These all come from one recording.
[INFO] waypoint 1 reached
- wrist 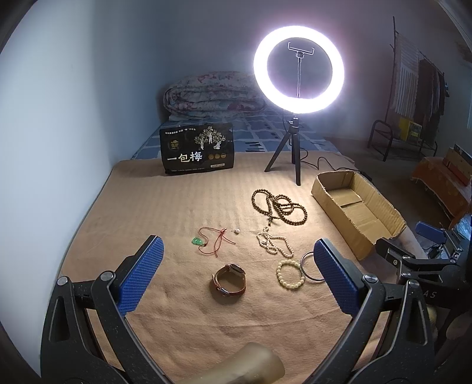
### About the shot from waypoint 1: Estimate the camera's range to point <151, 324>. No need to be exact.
214 millimeters

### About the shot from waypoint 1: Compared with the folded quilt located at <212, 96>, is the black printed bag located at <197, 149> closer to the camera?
yes

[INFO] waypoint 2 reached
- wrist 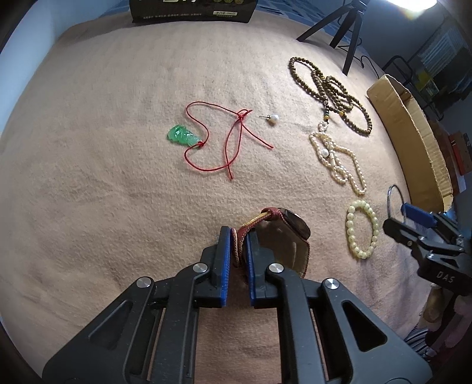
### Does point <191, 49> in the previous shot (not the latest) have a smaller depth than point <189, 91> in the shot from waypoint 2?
no

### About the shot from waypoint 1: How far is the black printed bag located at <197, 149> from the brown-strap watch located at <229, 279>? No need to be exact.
404 millimeters

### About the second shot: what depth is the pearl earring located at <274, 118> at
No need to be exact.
168 millimeters

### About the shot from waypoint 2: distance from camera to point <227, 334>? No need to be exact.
106 millimeters

